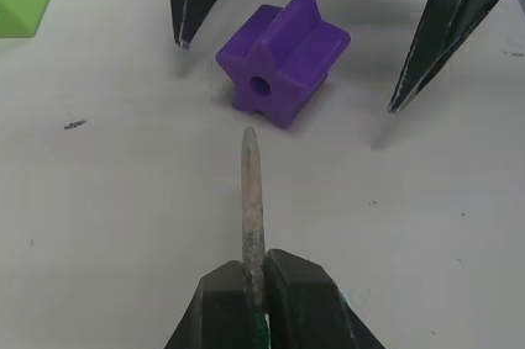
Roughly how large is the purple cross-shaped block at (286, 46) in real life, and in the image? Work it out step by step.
Real size ~ 3.9 cm
Opposite edges: (239, 109), (316, 7)
Size in the image = sqrt((316 - 239)**2 + (109 - 7)**2) = 128 px
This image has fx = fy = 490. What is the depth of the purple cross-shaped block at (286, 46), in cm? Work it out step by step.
Distance from the camera = focal length * real size / size in the image = 490 * 3.9 / 128 = 14.9 cm
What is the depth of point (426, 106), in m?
0.163
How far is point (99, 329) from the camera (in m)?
0.127
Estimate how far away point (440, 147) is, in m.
0.154
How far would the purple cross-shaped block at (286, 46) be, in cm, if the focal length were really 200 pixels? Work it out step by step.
Distance from the camera = focal length * real size / size in the image = 200 * 3.9 / 128 = 6.1 cm
